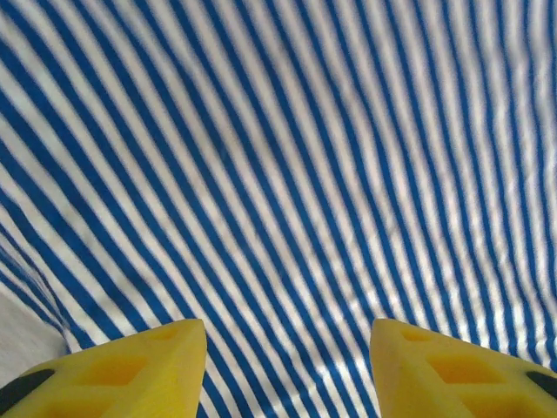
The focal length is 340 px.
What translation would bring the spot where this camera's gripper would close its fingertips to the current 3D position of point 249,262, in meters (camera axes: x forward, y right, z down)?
(0.054, -0.016, -0.012)

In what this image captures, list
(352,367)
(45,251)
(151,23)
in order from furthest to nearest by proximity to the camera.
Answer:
(352,367)
(45,251)
(151,23)

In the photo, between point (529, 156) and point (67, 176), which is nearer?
point (67, 176)

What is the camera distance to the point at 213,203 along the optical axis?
135 millimetres

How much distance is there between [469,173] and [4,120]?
0.178 meters

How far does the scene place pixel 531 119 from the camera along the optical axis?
0.140m

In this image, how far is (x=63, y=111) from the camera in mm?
116

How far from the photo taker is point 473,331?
0.179m

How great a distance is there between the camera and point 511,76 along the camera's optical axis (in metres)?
0.132

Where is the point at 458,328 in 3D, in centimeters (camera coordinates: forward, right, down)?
(17.7, 9.2, 6.2)

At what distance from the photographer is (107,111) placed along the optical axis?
0.387 feet

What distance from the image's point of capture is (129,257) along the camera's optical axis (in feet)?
0.454

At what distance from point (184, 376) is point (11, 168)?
0.101 meters

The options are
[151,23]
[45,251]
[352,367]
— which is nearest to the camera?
[151,23]

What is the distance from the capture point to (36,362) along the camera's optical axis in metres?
0.151

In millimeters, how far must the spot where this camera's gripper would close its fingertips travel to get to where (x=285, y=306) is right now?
65

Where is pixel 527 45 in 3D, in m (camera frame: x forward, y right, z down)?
(0.129, 0.094, -0.063)

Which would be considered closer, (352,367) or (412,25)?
(412,25)

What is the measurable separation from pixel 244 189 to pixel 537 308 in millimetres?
168

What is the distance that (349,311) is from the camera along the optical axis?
0.163 m

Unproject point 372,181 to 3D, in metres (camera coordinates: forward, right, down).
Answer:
(0.141, 0.037, -0.012)

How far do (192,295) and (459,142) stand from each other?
0.130 metres

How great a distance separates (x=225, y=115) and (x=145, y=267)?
71 mm

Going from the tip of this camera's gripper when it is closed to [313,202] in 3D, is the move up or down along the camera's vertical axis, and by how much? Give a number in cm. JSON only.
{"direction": "up", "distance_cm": 3.8}

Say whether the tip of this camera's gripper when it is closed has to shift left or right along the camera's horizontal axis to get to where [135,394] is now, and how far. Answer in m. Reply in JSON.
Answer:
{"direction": "left", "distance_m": 0.026}
